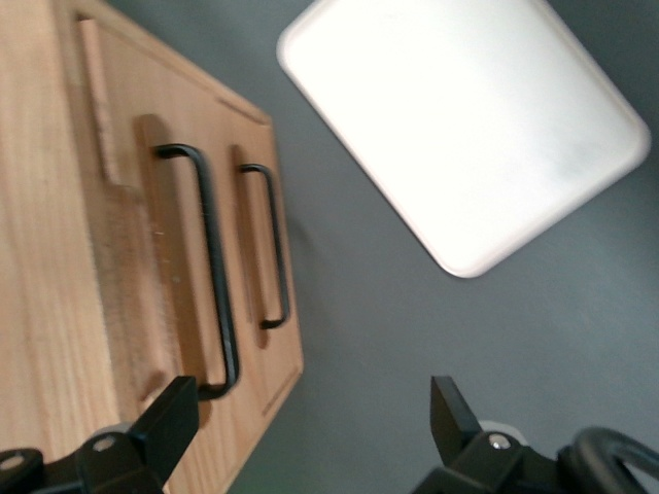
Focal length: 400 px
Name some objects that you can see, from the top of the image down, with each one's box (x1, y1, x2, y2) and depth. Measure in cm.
wooden cabinet: [0, 0, 303, 493], 24.0 cm
white rectangular tray: [278, 0, 650, 277], 47.5 cm

